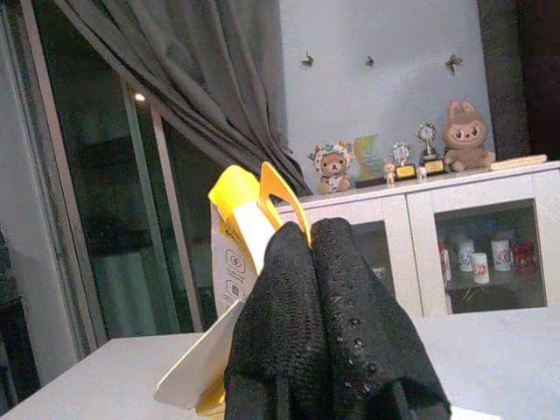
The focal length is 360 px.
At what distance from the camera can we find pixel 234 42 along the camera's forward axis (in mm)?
1192

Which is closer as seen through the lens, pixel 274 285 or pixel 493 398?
pixel 274 285

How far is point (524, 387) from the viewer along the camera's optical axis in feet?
1.151

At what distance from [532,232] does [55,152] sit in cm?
171.8

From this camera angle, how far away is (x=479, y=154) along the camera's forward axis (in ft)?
3.641

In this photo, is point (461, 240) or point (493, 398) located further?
point (461, 240)

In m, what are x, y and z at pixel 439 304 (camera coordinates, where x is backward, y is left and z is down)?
(-0.922, -0.412, 0.259)

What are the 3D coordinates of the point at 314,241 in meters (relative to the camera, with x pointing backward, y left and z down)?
(-0.087, -0.008, 0.009)

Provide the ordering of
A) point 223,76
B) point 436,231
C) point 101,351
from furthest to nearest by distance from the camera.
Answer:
1. point 223,76
2. point 436,231
3. point 101,351

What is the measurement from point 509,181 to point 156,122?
1.227m

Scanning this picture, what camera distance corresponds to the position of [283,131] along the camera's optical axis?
131.0 centimetres

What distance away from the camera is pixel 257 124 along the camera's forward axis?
1208 millimetres

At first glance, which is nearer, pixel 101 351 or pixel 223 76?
pixel 101 351

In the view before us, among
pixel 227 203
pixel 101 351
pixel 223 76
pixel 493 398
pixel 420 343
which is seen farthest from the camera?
pixel 223 76

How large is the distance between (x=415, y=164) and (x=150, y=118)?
103.4 cm

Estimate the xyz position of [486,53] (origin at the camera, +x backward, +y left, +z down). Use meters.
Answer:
(-1.150, -0.666, -0.499)

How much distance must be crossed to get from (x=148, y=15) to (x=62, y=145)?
671 mm

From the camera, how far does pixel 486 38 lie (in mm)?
1142

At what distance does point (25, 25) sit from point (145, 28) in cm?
67.3

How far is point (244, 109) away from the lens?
1205 millimetres

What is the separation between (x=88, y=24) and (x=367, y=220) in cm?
120.0

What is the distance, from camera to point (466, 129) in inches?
43.54

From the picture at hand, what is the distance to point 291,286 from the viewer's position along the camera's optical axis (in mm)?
67
